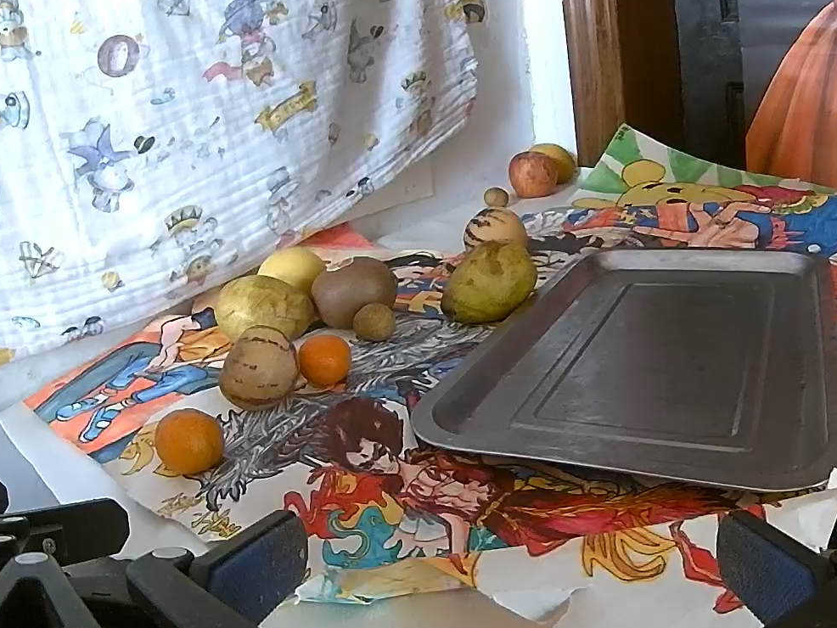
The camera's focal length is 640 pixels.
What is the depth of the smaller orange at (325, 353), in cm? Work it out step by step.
Physical size ≈ 3.1 cm
Endpoints: (325, 334), (325, 386)
Size in pixels = 386 - 334 = 52 px
Distance = focal length · physical size / size in pixels = 640 · 3.1 / 52 = 38.2 cm
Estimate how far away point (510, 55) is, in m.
0.796
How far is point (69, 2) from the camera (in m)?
0.331
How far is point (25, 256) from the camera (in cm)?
36.0
